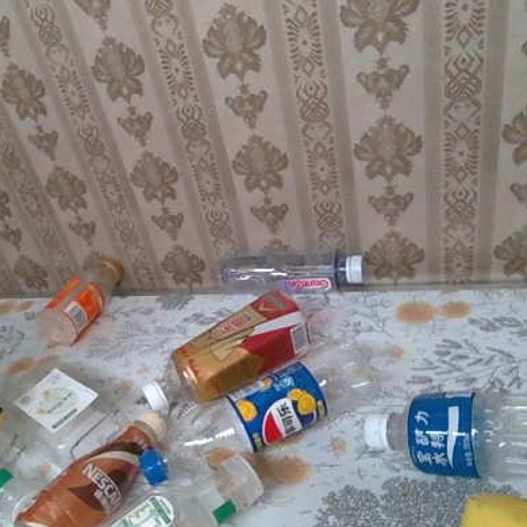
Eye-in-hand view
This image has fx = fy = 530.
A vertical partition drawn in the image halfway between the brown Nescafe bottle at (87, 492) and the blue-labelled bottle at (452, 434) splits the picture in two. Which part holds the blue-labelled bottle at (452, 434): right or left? right
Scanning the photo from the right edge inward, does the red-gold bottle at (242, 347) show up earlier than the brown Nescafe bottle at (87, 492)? yes
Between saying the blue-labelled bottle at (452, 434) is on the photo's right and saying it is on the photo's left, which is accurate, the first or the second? the first
